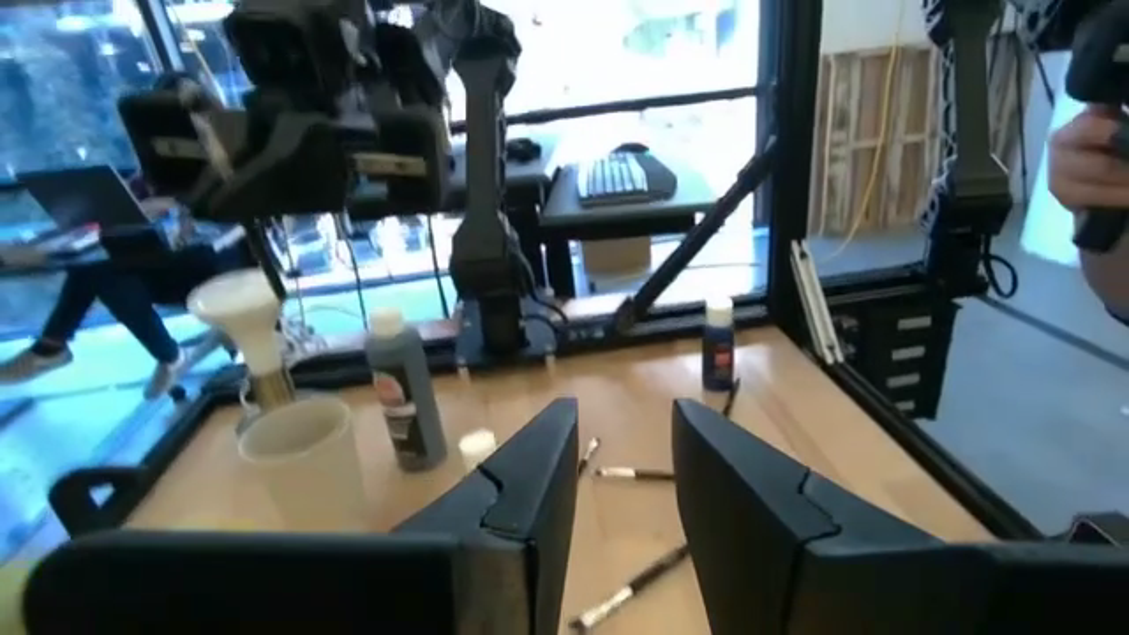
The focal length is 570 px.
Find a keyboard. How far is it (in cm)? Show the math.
Location: (621, 179)
Edge pixels: (577, 183), (671, 173)
Size in pixels = √((671 − 577)² + (183 − 173)²) = 95 px
True size ≈ 20.8 cm
Distance = focal length × true size / size in pixels = 570 × 20.8 / 95 = 124.8 cm
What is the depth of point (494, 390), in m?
0.676
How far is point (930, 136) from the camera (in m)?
3.247
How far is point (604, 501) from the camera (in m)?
0.490
